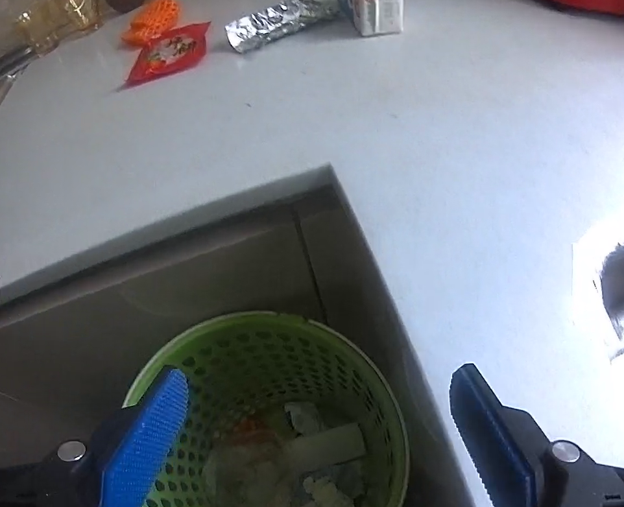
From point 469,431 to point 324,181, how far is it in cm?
19.2

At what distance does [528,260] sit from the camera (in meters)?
0.19

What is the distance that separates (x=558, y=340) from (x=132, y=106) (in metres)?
0.38

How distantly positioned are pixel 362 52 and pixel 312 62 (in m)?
0.05

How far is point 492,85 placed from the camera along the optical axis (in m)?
0.28

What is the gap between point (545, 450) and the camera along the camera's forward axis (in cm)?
6.7

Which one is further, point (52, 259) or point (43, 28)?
point (43, 28)

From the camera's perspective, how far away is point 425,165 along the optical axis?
0.24 meters

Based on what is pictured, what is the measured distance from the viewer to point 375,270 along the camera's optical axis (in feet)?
0.67

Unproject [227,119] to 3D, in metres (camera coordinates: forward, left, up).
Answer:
(0.292, 0.065, 0.103)

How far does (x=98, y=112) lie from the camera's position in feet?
1.13

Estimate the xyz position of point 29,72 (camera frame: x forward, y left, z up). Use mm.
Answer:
(500, 477, 310)

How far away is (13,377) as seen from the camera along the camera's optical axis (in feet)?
1.15

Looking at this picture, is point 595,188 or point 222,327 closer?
point 595,188

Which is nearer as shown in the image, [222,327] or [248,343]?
[222,327]

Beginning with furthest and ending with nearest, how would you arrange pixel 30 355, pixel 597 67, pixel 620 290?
pixel 30 355, pixel 597 67, pixel 620 290

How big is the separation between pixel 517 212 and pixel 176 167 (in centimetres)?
22.6

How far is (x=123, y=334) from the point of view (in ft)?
1.15

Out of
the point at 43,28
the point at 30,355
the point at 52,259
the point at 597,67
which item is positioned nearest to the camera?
the point at 52,259

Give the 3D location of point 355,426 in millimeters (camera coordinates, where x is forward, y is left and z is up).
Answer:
(495, -58, -229)

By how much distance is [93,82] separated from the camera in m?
0.39

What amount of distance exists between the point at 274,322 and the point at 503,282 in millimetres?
228

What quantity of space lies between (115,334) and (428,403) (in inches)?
11.89
